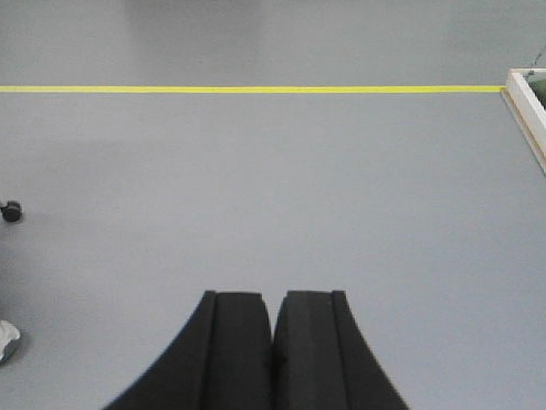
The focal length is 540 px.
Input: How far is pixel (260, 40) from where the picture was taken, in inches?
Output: 100.5 in
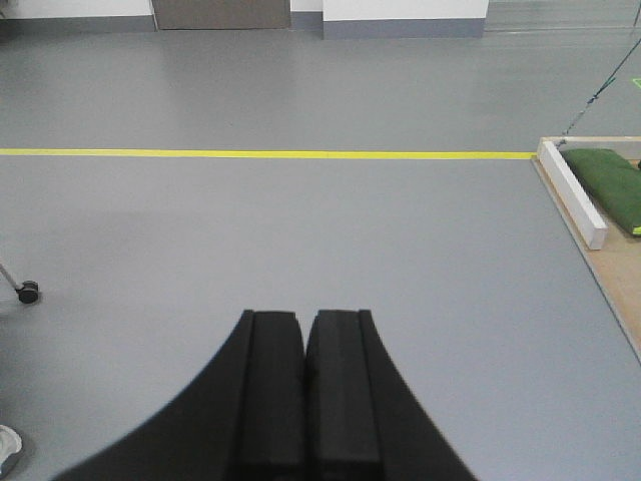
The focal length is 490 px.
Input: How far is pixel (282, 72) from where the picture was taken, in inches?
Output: 106.8 in
